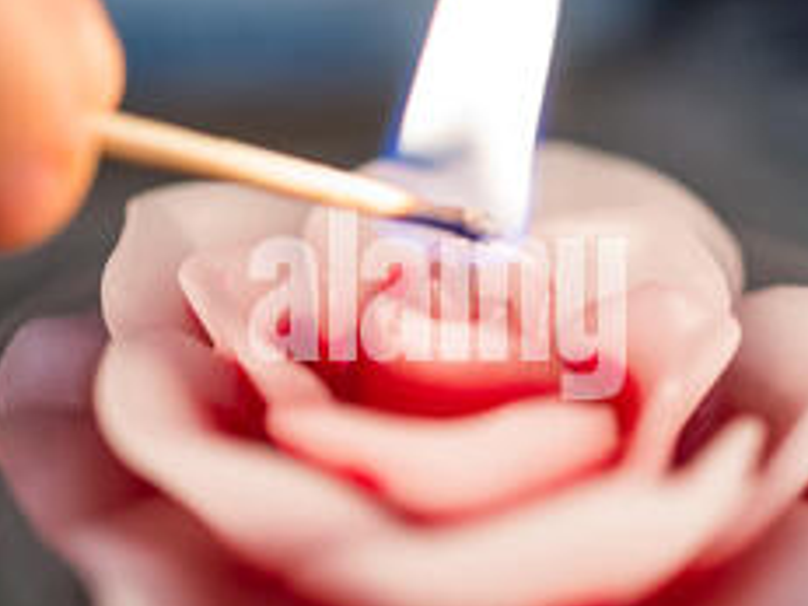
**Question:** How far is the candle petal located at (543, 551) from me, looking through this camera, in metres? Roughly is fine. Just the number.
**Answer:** 0.18

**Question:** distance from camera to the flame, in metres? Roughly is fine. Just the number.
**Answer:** 0.22

